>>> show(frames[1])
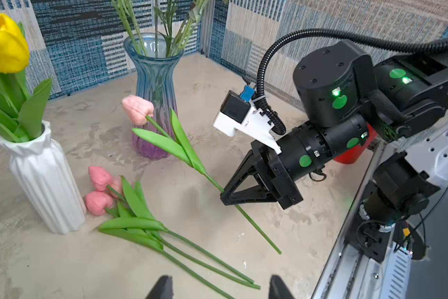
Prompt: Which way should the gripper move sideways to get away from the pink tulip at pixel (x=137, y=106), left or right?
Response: Right

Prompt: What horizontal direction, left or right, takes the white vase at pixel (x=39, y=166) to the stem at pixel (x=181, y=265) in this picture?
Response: Right

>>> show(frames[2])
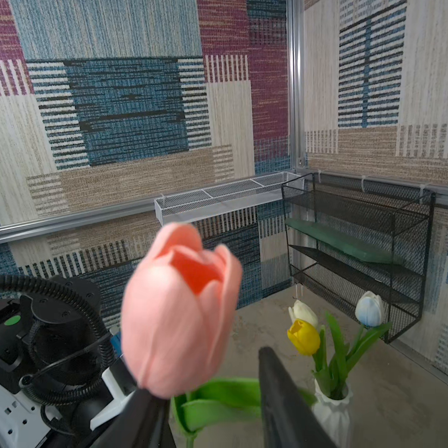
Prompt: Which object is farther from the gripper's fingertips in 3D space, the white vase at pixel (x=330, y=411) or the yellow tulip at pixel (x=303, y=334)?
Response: The white vase

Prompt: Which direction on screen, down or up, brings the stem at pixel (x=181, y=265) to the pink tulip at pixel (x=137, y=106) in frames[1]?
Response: Up

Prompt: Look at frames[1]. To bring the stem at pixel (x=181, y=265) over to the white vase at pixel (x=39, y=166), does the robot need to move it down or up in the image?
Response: Up

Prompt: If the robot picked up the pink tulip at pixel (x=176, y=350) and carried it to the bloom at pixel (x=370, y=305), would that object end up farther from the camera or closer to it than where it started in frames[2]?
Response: Farther

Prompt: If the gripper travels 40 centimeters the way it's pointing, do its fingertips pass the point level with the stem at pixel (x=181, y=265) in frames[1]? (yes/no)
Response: Yes

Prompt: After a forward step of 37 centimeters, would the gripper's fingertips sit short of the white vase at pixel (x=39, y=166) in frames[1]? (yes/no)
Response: No

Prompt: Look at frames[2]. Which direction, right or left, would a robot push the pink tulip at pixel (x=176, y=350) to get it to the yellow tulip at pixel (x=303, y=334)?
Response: Right

